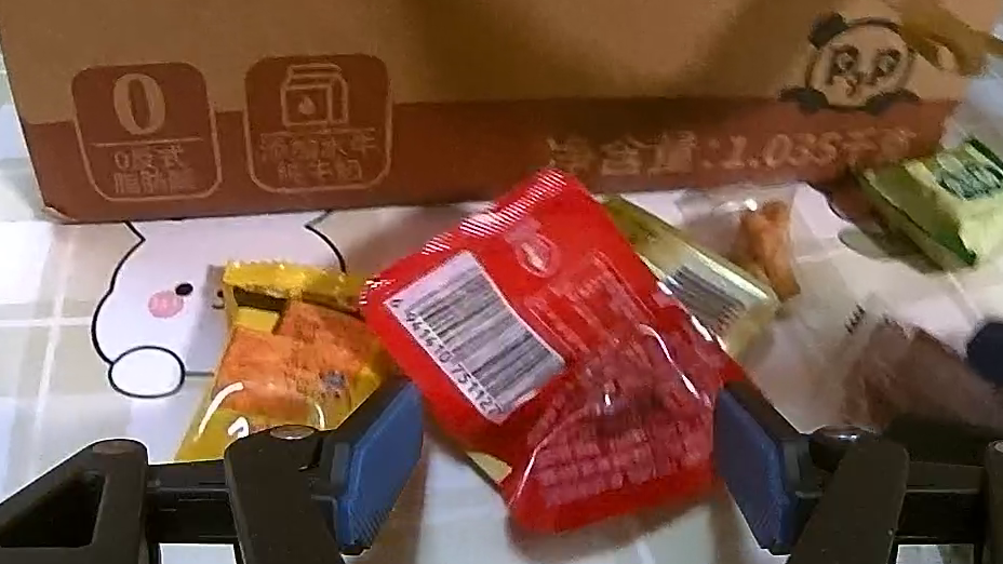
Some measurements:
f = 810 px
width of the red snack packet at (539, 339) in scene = 0.077m
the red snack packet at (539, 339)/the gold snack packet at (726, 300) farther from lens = The gold snack packet
